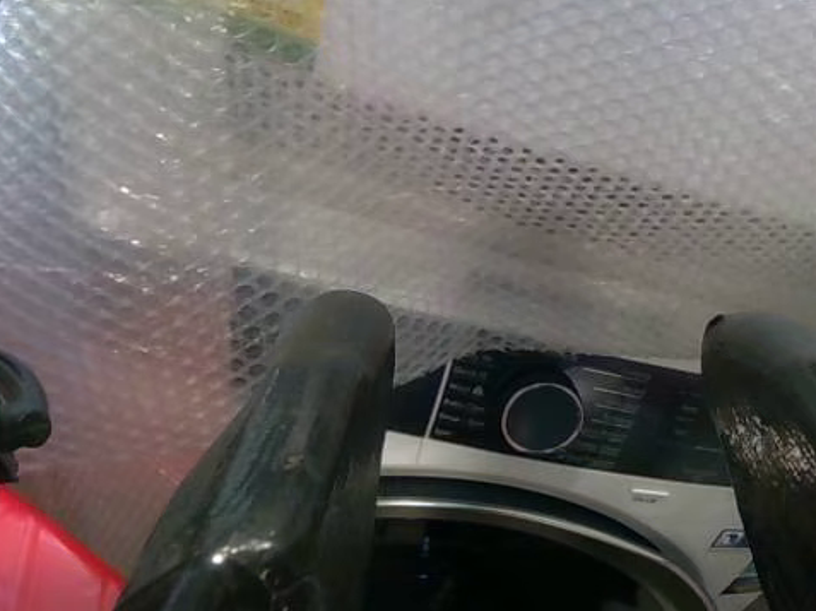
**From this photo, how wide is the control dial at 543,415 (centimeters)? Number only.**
4.8

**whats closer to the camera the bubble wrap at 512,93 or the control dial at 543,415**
bubble wrap

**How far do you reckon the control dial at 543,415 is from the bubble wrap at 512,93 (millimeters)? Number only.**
213

